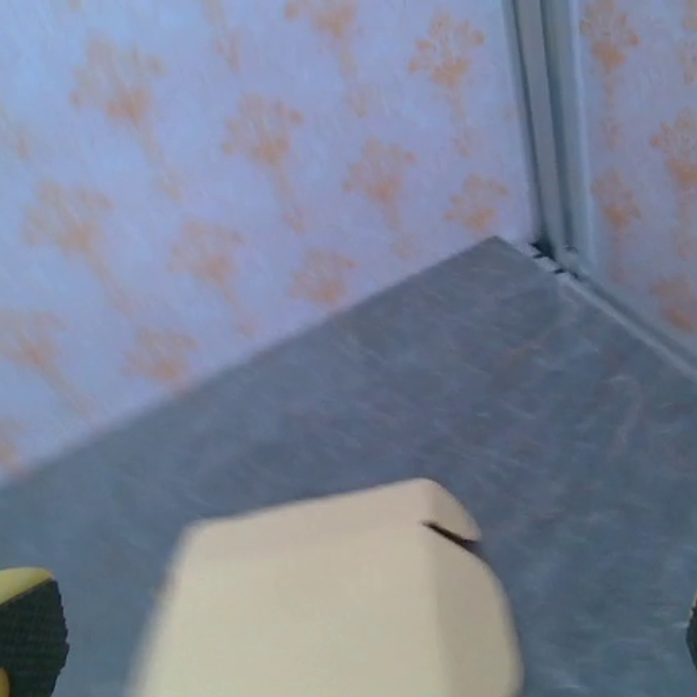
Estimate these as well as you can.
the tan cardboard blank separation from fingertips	22.6 cm
